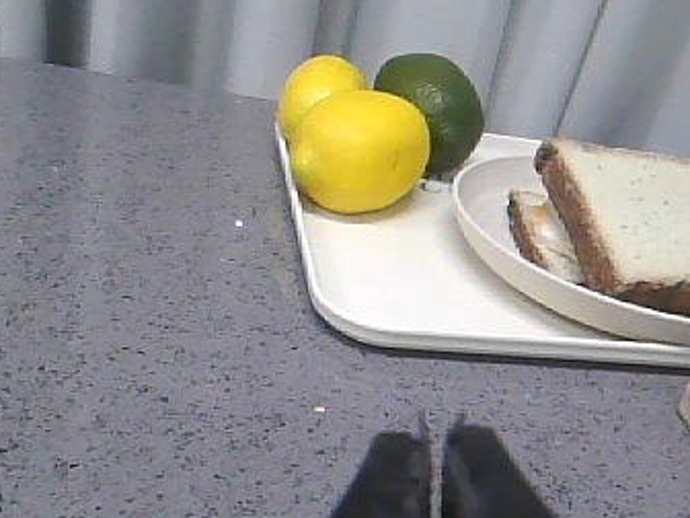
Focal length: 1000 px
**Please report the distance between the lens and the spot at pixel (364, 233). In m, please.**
Maybe 0.526 metres.

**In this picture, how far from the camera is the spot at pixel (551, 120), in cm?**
Looks like 72.1 centimetres.

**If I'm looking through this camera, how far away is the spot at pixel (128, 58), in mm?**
I'd say 679 millimetres.

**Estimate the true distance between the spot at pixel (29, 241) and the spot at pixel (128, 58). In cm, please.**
~25.0 centimetres

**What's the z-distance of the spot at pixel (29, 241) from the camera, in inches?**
18.2 inches from the camera.

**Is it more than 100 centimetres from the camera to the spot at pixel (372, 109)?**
No

